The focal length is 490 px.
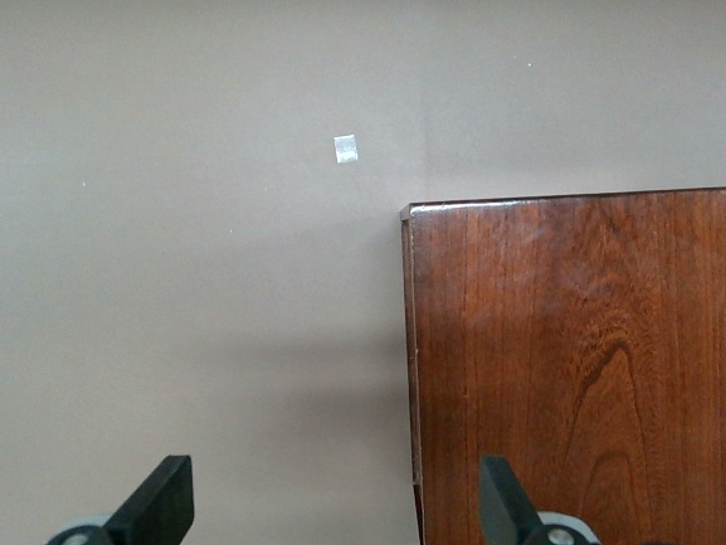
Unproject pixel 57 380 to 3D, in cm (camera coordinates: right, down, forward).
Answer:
(-38.3, 13.6, 60.7)

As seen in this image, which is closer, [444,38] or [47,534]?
[444,38]

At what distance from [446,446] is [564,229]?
19.1 cm

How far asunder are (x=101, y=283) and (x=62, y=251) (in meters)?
0.061

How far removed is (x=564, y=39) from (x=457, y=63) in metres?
0.123

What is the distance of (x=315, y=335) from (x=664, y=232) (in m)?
0.381

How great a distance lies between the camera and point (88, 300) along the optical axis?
1.957 feet

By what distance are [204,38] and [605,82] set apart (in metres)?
0.462

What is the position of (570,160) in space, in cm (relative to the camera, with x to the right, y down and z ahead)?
(24.1, -13.0, 56.3)

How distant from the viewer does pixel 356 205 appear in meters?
0.576

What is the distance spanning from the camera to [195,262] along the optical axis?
0.588 metres

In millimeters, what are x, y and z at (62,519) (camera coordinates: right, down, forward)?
(-390, 320, 623)

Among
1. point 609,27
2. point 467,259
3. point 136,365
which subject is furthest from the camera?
point 136,365

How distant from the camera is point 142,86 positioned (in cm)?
57.1

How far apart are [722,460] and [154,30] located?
2.303 ft

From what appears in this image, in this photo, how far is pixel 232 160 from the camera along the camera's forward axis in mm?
576

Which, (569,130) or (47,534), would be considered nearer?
(569,130)

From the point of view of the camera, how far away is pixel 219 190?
58.0 centimetres

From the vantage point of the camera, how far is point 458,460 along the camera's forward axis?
0.383 metres

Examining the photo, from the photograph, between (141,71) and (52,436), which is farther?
(52,436)

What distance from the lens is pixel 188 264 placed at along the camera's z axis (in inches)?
23.18

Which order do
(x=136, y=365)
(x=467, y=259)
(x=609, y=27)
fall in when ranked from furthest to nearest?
(x=136, y=365) → (x=609, y=27) → (x=467, y=259)

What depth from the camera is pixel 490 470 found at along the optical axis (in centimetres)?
14.3
